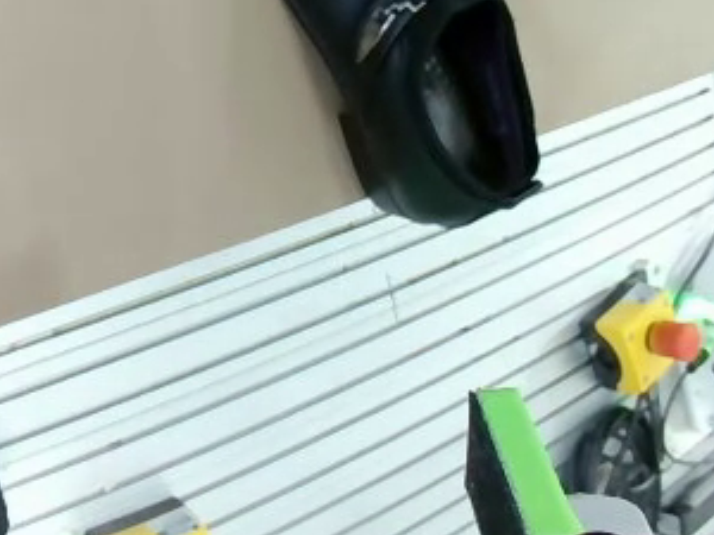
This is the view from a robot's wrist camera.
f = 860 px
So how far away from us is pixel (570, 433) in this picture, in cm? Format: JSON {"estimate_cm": 83.4}
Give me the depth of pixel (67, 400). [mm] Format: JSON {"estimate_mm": 557}
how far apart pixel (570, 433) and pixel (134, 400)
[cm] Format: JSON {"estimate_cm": 44.8}
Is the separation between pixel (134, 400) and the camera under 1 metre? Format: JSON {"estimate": true}
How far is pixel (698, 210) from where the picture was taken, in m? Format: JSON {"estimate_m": 0.907}
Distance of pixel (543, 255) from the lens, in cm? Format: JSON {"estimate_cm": 78.1}
